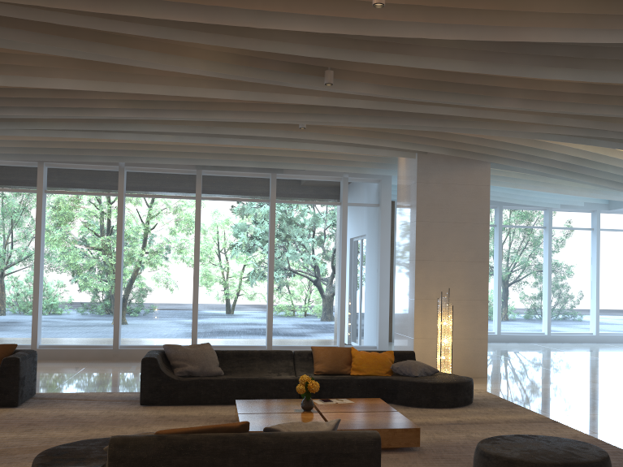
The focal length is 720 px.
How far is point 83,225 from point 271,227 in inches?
134

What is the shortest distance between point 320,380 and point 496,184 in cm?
732

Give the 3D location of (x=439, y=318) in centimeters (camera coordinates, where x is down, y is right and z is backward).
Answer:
(124, 186, -1039)

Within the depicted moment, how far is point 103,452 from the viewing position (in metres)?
5.03

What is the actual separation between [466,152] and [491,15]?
573cm

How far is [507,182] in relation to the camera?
1465 cm

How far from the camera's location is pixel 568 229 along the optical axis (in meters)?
18.7

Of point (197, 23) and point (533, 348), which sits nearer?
point (197, 23)

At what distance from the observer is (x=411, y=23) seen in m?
5.77

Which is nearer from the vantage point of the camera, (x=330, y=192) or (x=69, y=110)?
(x=69, y=110)

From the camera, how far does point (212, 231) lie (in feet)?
44.9

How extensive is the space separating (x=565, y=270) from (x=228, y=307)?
31.9 ft

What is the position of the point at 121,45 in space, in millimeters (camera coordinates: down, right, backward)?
(-1664, -1683, -6555)

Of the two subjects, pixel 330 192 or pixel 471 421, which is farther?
pixel 330 192

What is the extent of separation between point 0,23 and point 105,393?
4.99 m

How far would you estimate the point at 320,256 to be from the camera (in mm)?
13930

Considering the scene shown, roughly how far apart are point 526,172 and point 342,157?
3.31 m

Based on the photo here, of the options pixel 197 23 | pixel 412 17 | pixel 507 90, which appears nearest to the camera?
pixel 412 17

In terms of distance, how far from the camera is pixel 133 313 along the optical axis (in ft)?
44.0

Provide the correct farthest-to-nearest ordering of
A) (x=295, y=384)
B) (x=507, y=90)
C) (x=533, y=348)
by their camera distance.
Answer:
1. (x=533, y=348)
2. (x=295, y=384)
3. (x=507, y=90)

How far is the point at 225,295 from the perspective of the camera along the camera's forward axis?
13.6 m

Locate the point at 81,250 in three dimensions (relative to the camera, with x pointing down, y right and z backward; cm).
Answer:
(32, -416, -1334)

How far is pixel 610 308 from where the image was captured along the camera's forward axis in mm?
18821
